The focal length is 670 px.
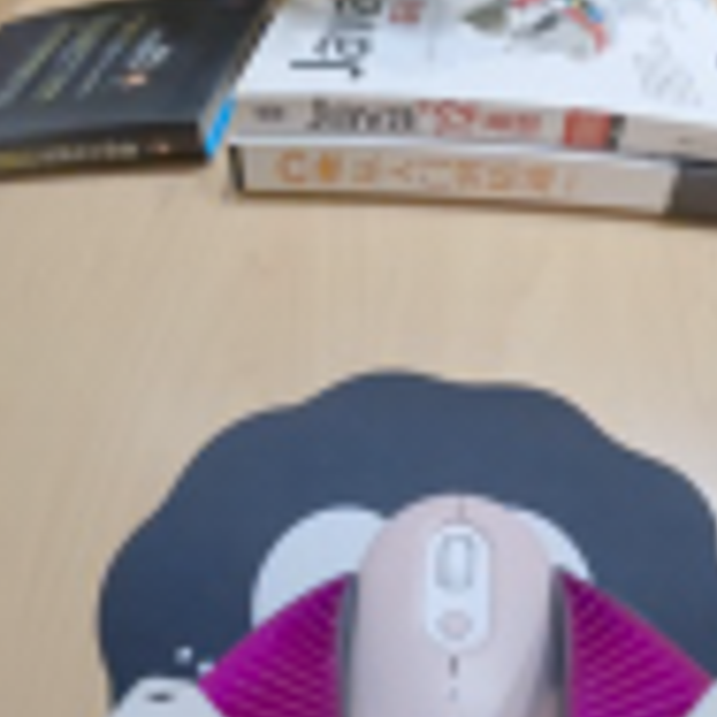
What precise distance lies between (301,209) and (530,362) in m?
0.134

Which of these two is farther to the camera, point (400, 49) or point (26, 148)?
point (26, 148)

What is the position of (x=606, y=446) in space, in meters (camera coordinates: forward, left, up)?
(0.229, -0.089, -0.033)

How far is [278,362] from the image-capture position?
0.874 feet

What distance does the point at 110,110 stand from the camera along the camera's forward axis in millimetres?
334

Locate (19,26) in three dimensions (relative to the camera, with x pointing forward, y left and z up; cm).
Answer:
(43.2, 28.1, 25.6)

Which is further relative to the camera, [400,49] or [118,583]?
[400,49]

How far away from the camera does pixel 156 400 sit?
260mm

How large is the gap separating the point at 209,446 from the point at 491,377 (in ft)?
0.362

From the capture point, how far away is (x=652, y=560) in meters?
0.203

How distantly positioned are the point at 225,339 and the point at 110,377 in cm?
5.2

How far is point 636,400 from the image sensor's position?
0.243 metres

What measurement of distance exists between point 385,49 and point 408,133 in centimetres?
5.4

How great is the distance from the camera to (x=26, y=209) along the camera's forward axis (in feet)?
1.114

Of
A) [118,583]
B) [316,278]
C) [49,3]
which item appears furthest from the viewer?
[49,3]

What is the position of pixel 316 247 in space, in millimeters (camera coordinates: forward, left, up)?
(301, 20, 50)

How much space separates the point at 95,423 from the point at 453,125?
0.200 meters

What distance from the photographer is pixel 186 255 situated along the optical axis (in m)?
0.306

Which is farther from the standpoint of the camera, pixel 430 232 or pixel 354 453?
pixel 430 232

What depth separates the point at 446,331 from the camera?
0.881 feet

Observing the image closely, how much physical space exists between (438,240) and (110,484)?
0.176 metres

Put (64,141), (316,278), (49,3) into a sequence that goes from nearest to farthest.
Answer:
(316,278) < (64,141) < (49,3)

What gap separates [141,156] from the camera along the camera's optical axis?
340 mm
